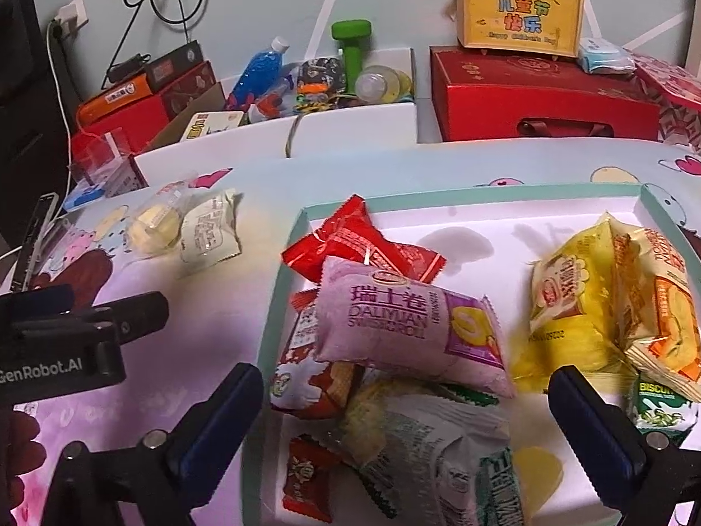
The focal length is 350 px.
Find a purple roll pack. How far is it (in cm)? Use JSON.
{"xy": [408, 327], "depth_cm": 14.7}
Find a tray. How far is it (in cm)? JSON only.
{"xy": [672, 232], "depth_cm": 20.8}
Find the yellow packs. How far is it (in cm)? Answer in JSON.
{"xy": [575, 295], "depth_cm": 14.9}
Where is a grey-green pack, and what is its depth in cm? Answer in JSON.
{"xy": [453, 464], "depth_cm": 9.5}
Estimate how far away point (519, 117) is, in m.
0.39
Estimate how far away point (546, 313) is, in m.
0.16
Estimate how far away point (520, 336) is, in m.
0.20
